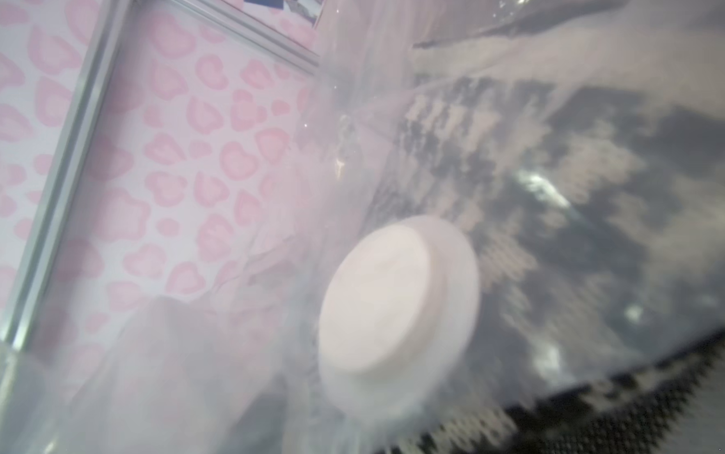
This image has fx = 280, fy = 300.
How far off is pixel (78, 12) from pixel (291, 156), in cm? 37.5 centimetres
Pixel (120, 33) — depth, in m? 0.464 metres
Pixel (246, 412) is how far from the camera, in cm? 27.8 centimetres
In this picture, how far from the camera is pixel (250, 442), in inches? 2.6 inches
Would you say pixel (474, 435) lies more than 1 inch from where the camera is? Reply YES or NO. YES
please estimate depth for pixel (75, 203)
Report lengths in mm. 471 millimetres
